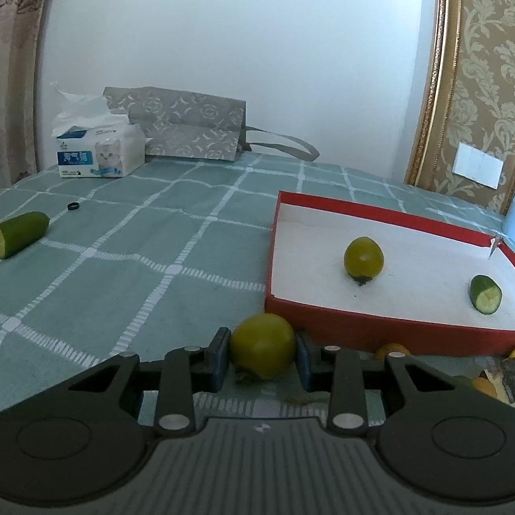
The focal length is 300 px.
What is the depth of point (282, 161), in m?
0.584
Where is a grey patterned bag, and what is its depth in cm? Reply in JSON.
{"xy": [189, 123], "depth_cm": 48.7}
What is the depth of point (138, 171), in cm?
43.6
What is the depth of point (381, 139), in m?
0.720
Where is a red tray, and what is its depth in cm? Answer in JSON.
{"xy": [415, 330], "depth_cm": 16.6}
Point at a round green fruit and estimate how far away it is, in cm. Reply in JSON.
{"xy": [262, 344], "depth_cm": 12.9}
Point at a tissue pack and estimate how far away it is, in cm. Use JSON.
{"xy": [100, 152], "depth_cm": 37.7}
